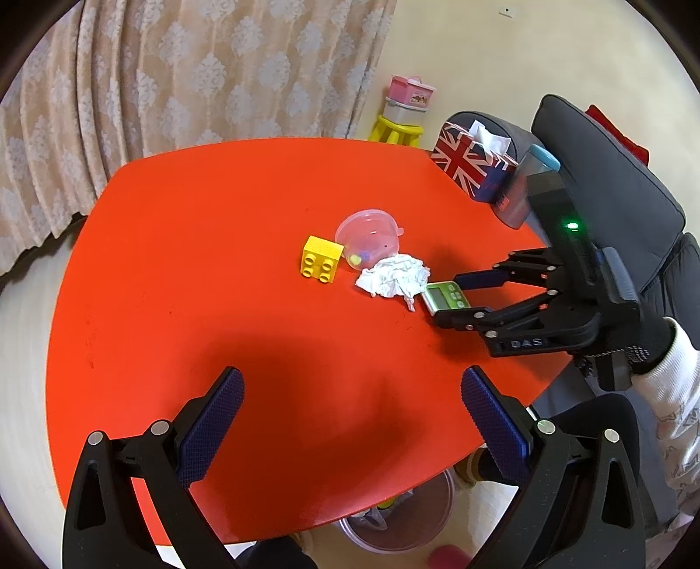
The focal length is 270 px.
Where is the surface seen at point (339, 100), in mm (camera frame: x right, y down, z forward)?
(-66, -966, 1068)

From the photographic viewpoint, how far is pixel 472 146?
40.2 cm

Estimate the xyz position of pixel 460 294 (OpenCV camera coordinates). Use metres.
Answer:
(0.107, -0.002, 0.253)

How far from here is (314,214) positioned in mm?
300

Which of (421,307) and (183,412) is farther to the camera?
(421,307)

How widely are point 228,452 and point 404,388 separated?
5.40 inches

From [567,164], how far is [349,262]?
103.7cm

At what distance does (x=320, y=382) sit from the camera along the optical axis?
18.6 centimetres

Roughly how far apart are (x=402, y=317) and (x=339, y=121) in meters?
1.31

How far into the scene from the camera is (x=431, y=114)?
4.316ft

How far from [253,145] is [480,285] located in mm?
408

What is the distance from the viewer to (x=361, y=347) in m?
0.21

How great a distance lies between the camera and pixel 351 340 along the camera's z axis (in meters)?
0.21

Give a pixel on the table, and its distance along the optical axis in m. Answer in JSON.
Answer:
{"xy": [219, 219], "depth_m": 0.262}

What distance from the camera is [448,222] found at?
364 millimetres

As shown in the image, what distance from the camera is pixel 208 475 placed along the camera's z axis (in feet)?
0.41

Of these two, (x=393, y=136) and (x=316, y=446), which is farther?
(x=393, y=136)
